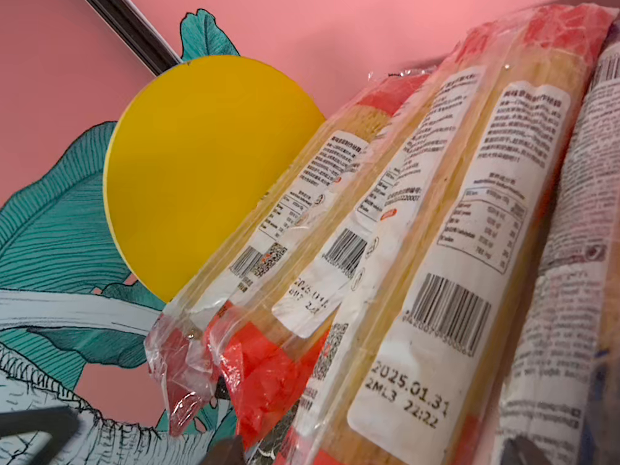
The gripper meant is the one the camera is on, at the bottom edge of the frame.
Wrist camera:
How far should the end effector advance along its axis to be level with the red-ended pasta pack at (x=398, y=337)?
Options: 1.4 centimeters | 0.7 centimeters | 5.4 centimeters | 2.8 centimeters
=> 5.4 centimeters
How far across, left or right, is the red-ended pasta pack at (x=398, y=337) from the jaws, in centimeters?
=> right by 1.0 centimeters
